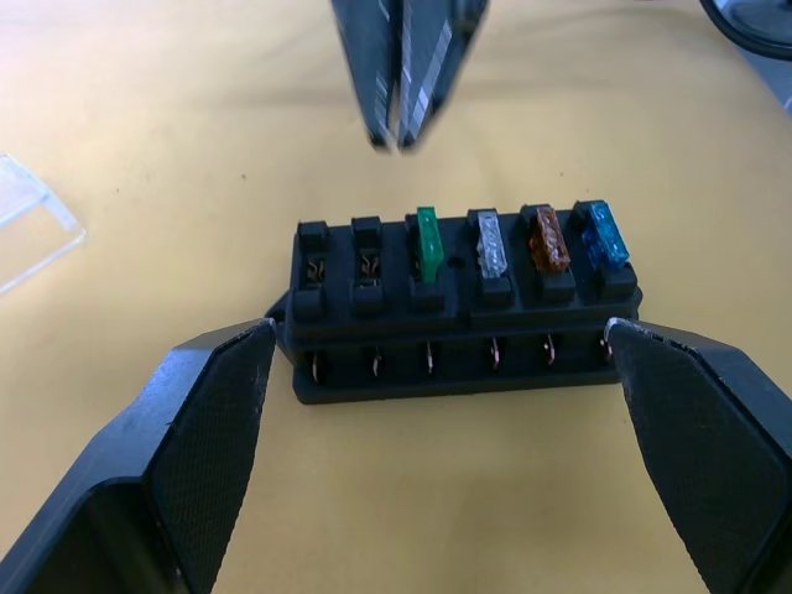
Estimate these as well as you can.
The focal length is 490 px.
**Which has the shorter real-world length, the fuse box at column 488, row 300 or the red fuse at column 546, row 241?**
the red fuse

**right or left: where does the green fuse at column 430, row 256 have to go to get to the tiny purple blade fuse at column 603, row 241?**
right

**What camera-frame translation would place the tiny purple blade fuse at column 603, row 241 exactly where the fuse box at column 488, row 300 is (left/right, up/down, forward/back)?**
left 3.1 cm, then down 1.5 cm, then back 0.4 cm

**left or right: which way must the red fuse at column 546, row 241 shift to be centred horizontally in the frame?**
left

